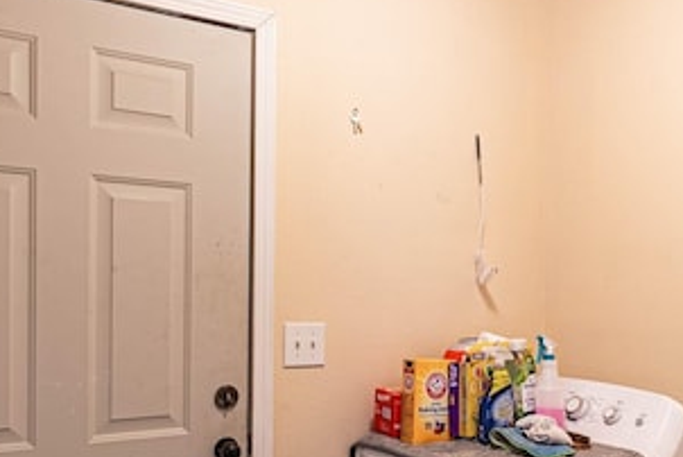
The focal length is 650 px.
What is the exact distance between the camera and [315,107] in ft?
6.13

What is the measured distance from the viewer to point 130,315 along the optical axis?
5.29 ft

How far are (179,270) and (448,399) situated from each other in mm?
782

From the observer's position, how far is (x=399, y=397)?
176cm

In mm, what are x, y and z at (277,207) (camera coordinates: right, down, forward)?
(-165, -49, 1794)

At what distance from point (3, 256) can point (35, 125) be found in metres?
0.30

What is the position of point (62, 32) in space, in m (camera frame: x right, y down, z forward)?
(-0.62, -0.43, 1.61)

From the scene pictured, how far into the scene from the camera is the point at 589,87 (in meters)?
2.08

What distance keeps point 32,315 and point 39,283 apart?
0.07 metres

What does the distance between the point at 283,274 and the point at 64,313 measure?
0.54 metres

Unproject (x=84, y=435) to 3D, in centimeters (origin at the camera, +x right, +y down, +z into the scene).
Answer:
(-59, 49, 154)

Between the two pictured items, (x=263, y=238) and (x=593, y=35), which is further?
(x=593, y=35)

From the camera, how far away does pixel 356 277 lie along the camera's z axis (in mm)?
1879

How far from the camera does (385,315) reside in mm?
1909

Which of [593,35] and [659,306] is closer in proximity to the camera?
[659,306]

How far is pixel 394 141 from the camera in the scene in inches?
77.5

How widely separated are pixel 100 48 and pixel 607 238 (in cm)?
148

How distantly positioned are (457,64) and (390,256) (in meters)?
0.66

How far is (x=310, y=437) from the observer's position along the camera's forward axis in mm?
1776

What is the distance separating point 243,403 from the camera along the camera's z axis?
1703 millimetres

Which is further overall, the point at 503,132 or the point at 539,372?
the point at 503,132
